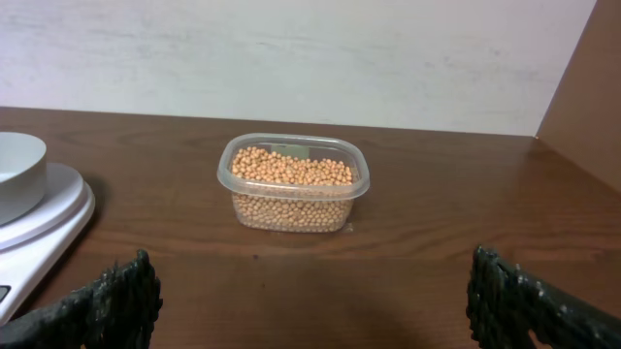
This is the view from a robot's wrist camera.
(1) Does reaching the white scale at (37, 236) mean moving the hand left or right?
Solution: left
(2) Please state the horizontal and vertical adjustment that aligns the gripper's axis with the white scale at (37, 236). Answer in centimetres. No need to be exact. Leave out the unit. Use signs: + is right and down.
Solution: (-24, 9)
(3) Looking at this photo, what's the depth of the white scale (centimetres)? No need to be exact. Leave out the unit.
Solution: 28
